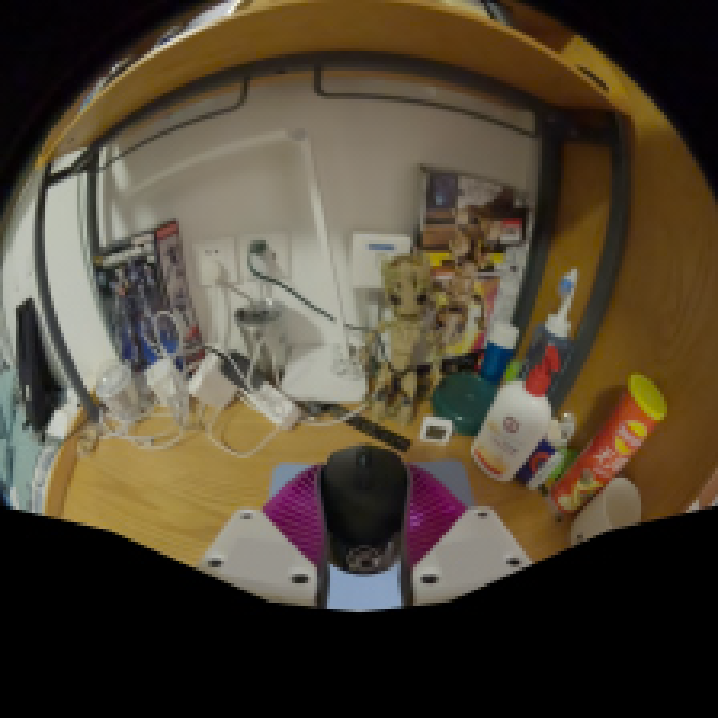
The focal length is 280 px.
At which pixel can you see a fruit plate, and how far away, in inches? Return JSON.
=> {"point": null, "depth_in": null}
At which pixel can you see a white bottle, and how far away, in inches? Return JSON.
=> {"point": [514, 431], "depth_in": 11.3}
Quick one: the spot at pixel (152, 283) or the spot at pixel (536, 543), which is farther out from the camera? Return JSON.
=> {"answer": "spot at pixel (152, 283)"}
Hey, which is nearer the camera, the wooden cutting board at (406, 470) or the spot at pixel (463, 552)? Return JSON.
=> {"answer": null}
